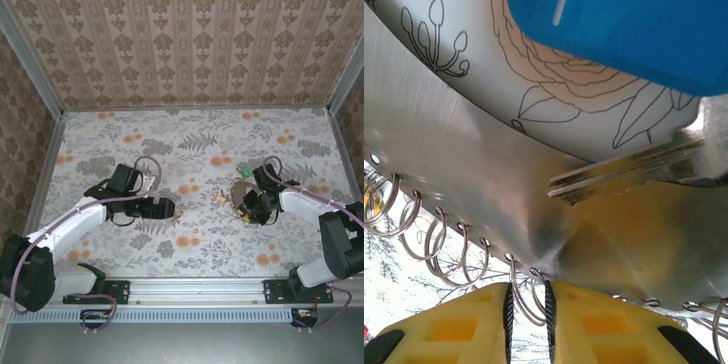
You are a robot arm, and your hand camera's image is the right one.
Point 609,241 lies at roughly 8.2 cm from the camera.
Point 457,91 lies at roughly 7.6 cm from the camera.
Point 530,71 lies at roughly 6.8 cm from the camera.
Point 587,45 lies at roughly 5.8 cm from the camera.
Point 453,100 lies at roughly 7.5 cm from the camera.
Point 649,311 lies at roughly 7.1 cm from the camera.
